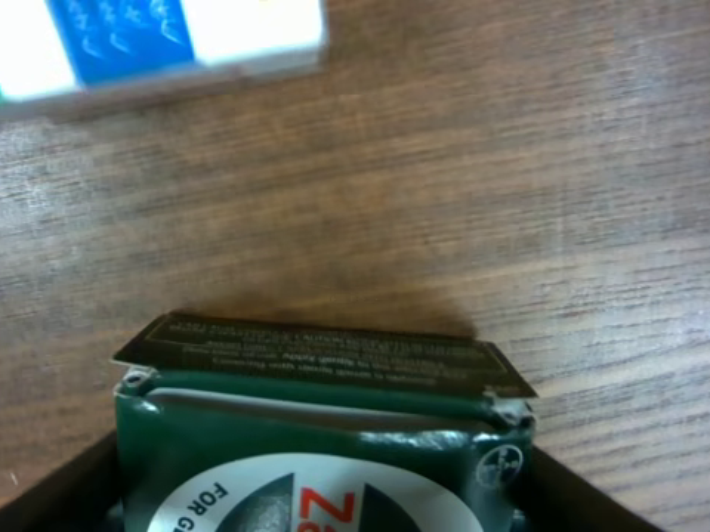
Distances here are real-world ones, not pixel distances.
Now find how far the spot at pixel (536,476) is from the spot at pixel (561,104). 6.0cm
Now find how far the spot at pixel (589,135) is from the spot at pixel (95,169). 8.6cm
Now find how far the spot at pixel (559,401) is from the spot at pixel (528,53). 6.7cm
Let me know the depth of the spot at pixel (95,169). 8.1cm
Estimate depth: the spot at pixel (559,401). 10.0cm
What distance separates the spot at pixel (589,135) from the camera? 8.5cm
